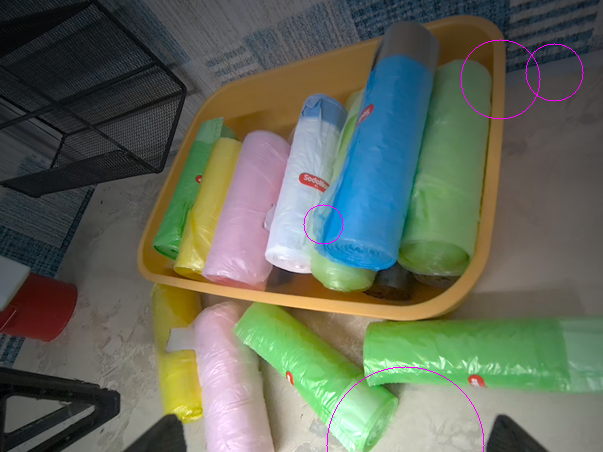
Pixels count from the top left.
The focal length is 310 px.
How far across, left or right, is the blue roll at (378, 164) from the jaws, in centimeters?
Right by 2.4 centimeters
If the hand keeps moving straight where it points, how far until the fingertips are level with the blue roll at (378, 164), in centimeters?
12.4 centimeters
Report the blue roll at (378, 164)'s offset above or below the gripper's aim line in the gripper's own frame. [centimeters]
Up by 5.4 centimeters
